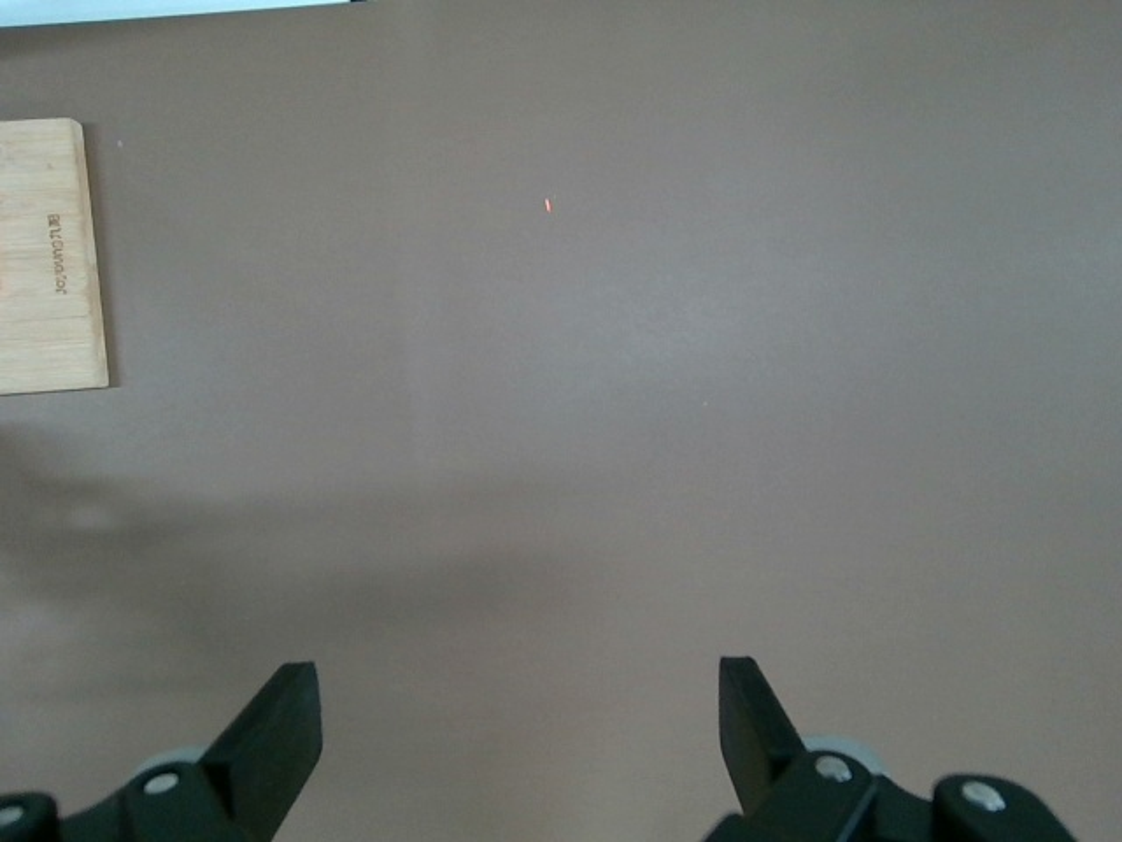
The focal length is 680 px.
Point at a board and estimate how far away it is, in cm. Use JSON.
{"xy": [53, 332], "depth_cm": 60.1}
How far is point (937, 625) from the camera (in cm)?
63.7
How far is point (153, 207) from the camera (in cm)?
60.9
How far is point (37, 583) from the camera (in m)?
0.629
